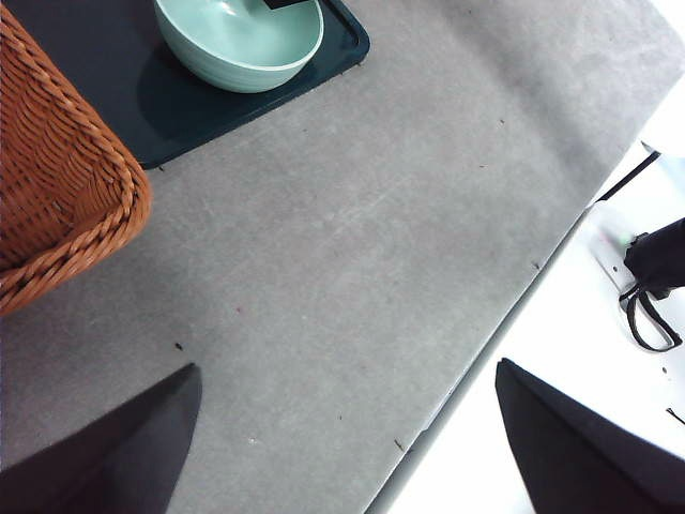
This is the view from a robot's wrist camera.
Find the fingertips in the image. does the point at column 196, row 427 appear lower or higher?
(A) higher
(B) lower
B
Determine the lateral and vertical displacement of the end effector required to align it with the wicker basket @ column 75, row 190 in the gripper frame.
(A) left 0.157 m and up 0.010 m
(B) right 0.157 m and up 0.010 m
A
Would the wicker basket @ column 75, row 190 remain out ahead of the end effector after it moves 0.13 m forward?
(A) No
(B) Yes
B
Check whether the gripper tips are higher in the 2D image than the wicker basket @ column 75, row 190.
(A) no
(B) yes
A
